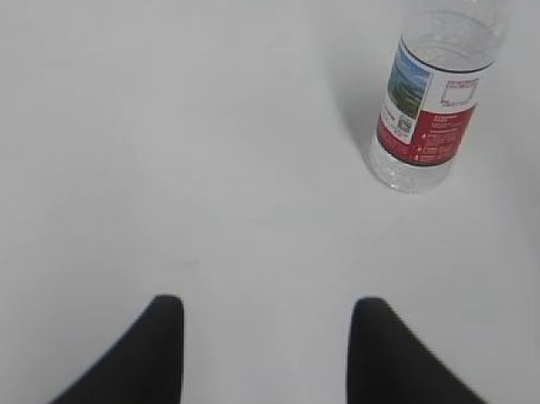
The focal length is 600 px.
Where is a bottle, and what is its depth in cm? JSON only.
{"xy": [444, 64], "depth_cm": 36.4}
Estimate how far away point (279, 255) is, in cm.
41.5
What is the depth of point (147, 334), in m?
0.098
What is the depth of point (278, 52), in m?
0.569
